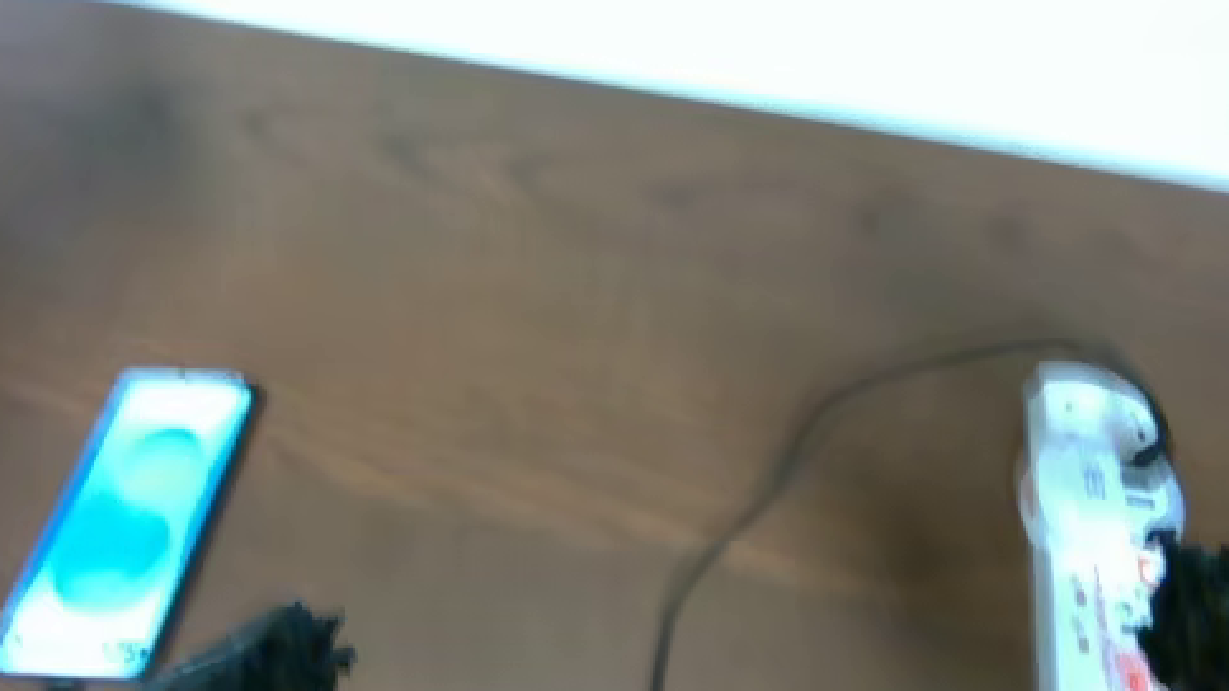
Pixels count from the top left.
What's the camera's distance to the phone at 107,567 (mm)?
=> Maybe 398 mm.
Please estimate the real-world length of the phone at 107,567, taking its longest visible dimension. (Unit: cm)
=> It measures roughly 16.6 cm.
